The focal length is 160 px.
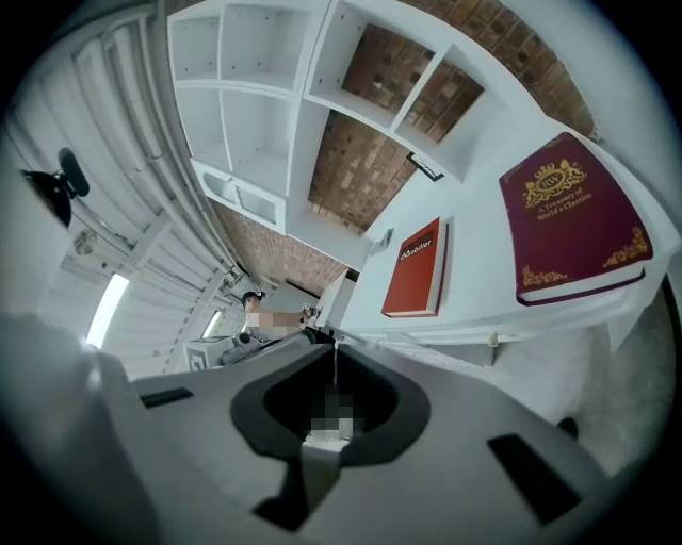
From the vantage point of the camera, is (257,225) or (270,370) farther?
(257,225)

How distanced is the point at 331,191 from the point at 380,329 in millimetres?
808

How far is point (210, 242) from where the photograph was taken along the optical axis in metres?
1.875

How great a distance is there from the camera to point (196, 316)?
2554mm

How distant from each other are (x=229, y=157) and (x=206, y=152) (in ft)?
0.987

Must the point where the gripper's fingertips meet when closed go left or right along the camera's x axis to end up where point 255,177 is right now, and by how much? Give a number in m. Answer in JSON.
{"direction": "left", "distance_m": 0.386}

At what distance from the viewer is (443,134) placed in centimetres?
44.9

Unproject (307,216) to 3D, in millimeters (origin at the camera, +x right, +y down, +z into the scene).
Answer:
(-201, -334, 993)

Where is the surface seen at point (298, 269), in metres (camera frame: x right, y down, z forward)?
(-0.568, 0.013, 2.246)

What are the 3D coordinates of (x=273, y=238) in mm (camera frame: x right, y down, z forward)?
(-748, -341, 1752)

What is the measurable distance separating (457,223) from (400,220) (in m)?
0.429

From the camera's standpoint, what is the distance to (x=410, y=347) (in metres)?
0.589

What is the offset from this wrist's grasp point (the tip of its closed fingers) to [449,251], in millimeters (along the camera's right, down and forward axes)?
(260, -93, 223)

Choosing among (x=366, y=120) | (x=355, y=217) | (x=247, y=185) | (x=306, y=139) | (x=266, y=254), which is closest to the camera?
(x=366, y=120)

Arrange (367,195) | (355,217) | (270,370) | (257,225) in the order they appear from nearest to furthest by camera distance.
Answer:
(270,370) → (367,195) → (355,217) → (257,225)

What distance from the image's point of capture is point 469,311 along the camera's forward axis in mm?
219

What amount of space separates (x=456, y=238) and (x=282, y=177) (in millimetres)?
752

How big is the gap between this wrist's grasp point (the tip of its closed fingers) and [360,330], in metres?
0.572

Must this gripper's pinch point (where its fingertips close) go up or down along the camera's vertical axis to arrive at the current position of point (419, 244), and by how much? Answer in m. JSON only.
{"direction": "up", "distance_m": 0.119}

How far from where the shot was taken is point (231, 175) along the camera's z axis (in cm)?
62.0

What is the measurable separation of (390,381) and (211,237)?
2.537 metres

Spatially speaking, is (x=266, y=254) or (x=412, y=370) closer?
(x=412, y=370)

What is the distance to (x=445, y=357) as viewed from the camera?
549 millimetres

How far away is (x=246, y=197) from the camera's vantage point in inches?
29.80

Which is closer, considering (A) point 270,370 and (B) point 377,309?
(A) point 270,370

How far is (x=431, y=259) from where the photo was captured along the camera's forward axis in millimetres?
333

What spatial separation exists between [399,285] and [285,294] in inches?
106.38
